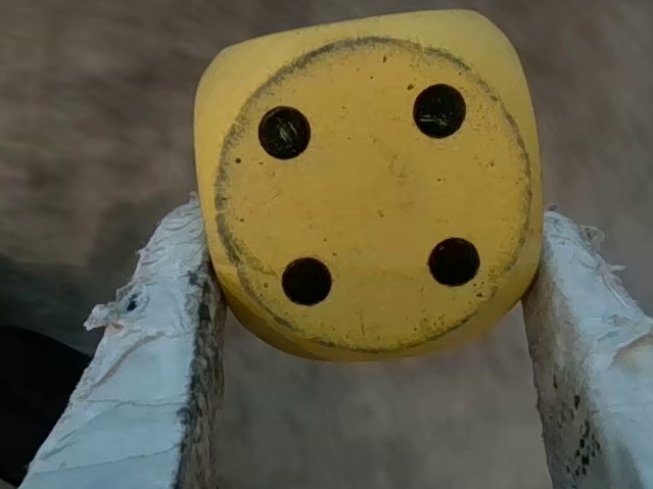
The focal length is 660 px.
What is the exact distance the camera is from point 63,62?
475 mm

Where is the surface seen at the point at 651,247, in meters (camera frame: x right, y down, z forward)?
(0.255, 0.003, 0.519)

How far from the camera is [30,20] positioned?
466 mm

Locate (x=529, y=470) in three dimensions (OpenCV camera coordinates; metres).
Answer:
(0.181, 0.202, 0.584)

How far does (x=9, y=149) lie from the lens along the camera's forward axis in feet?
1.623

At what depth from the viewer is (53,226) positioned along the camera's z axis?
513 mm

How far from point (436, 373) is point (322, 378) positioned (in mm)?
96

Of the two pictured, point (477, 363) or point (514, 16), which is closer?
point (514, 16)

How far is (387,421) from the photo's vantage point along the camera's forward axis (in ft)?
1.856

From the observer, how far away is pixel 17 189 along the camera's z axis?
0.504m

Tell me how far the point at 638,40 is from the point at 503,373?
275 millimetres

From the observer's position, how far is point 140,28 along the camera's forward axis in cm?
46.7

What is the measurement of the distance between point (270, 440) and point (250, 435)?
18 mm

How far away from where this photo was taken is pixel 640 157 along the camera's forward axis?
1.628 ft

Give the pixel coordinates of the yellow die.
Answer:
[372,188]

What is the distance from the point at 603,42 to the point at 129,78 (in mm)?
339
